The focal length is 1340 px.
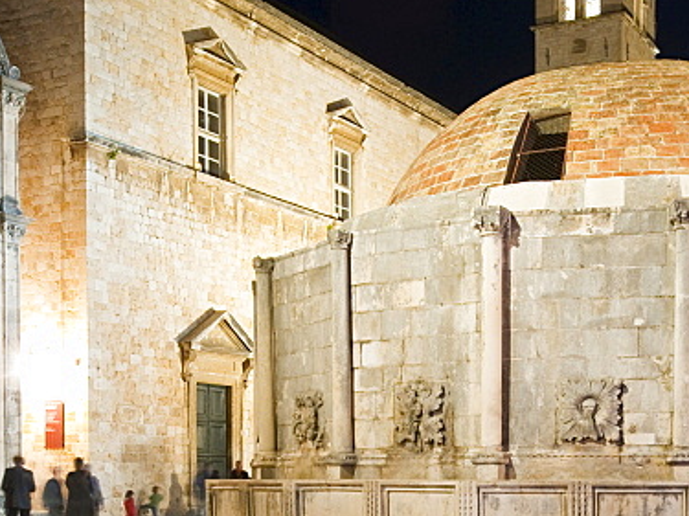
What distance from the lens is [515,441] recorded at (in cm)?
1336

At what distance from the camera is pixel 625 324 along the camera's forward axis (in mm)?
13118

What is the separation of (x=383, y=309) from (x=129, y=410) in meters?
12.3

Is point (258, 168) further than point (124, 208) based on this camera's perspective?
Yes

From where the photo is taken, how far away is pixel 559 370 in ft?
43.6

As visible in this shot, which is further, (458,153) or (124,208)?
(124,208)

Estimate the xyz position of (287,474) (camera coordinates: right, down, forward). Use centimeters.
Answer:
(-67, 258, 1621)

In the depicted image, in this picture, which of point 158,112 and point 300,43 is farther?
point 300,43

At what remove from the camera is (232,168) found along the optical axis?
2975cm

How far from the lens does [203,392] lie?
2816 cm

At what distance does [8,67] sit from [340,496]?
1474 centimetres

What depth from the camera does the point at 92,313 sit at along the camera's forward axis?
24.9m

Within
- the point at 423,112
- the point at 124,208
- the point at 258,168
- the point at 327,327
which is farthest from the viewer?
the point at 423,112

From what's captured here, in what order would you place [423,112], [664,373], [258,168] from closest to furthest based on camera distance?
[664,373]
[258,168]
[423,112]

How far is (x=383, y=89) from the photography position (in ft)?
123

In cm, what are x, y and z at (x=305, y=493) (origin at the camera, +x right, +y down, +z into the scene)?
(-35, 217, 1258)

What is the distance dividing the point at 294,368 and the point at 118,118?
10915mm

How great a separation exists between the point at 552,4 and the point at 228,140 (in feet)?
59.1

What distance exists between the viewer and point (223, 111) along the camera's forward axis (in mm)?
29820

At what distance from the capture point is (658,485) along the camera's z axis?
11019 millimetres

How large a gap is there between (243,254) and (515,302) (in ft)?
55.5

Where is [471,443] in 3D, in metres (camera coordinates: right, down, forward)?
(1.27, 1.84, 13.41)

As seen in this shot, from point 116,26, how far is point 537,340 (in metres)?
15.1
